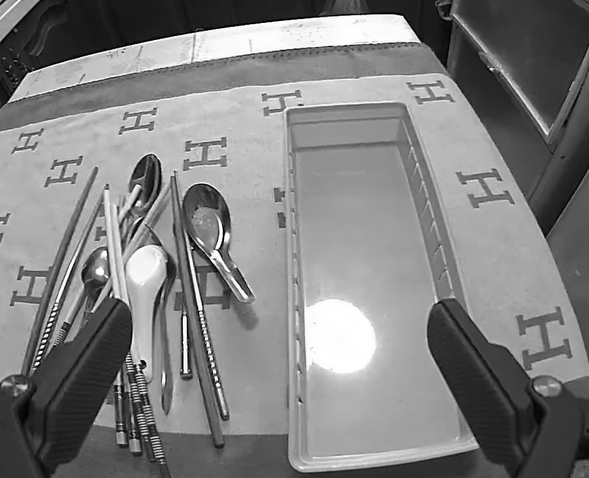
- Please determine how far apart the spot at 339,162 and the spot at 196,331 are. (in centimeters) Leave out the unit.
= 20.1
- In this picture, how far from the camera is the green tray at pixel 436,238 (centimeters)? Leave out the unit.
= 29.1
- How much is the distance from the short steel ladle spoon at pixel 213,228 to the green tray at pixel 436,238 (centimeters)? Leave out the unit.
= 18.1
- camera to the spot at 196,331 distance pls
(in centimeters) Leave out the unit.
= 28.2
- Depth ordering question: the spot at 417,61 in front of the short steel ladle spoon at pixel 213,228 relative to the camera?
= No
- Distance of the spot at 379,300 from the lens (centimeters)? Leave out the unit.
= 29.4
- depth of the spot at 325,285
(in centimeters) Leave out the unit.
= 30.4
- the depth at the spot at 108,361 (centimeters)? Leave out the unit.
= 9.9
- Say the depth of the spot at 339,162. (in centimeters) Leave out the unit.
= 37.2
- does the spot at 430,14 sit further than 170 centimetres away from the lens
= No
